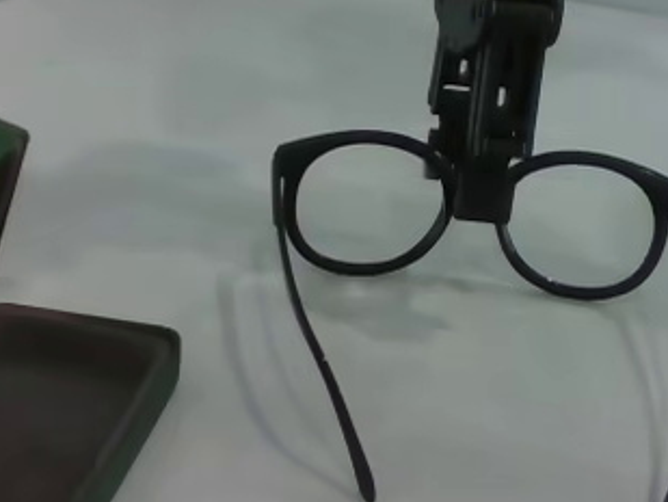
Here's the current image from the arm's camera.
> Would you say the point at x=338, y=278 sits under 70 cm away from the camera?
[A] Yes [B] No
A
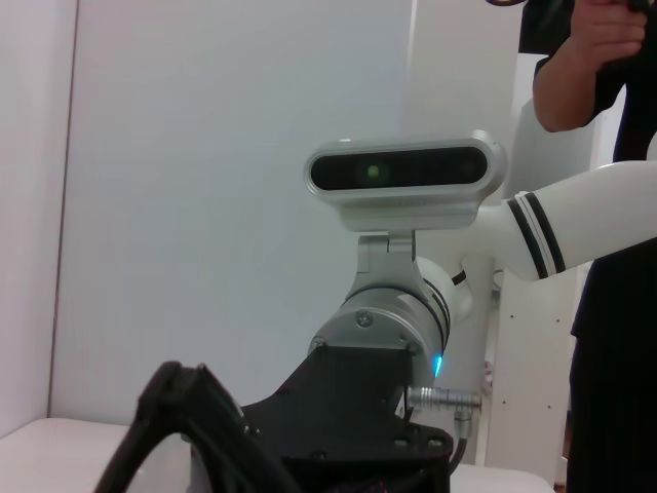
> Would you say the point at x=300, y=242 sits under 50 cm away from the camera?
[A] Yes [B] No
B
